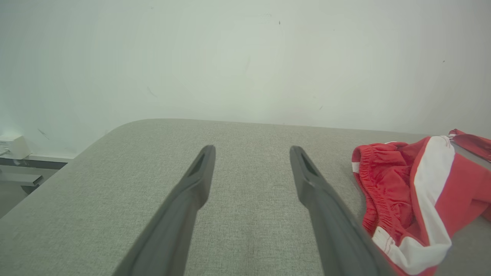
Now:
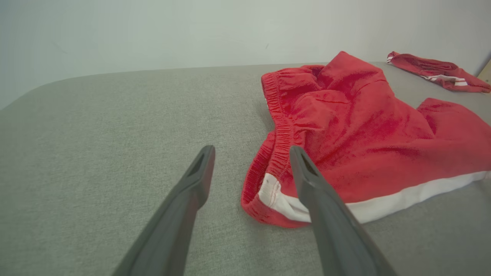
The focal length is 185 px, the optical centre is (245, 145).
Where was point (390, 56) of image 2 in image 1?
[452, 134]
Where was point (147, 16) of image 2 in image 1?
[222, 76]
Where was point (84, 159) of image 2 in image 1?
hidden
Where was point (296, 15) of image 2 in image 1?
[353, 84]
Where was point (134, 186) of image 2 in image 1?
[210, 244]
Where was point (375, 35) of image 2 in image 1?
[435, 106]
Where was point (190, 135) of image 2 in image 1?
[258, 200]
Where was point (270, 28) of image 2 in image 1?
[327, 93]
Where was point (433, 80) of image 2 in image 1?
out of view
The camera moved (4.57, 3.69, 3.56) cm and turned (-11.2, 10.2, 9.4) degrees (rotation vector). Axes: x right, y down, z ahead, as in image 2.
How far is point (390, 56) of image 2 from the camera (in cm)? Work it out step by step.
In image 1: (452, 134)
Lens distortion: too large to triangulate
Depth by eye ≈ 51.4 cm
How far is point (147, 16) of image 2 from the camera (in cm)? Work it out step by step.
In image 1: (222, 76)
Lens distortion: too large to triangulate
Depth by eye ≈ 47.7 cm
